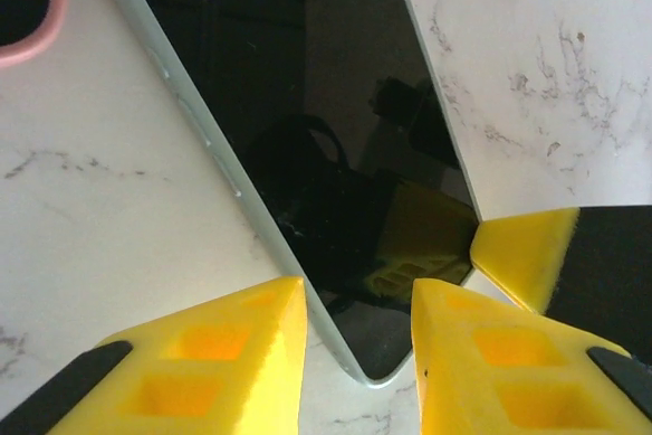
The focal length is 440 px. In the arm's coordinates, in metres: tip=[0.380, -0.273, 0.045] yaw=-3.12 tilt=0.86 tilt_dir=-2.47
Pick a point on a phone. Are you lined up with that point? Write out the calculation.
Phone: at (301, 122)
Spot straight below the gripper: (284, 271)
Gap right in the picture ≈ 0.004 m
Gap up in the picture ≈ 0.040 m
Picture right, in the arm's axes = (cos(yaw), sin(yaw)) = (cos(-3.12), sin(-3.12)) = (-1.000, -0.022)
Picture up, in the arm's axes = (-sin(yaw), cos(yaw)) = (0.022, -1.000)
Move = gap right * picture right + gap up * picture up = 0.004 * (-1.000, -0.022) + 0.040 * (0.022, -1.000) = (-0.003, -0.040) m
Goal = tip + move = (0.380, -0.273) + (-0.003, -0.040) = (0.377, -0.313) m
Distance to move = sqrt((-0.003)^2 + (-0.040)^2) = 0.040 m
Lined up (within 0.02 m)? 0.040 >= 0.02, so no
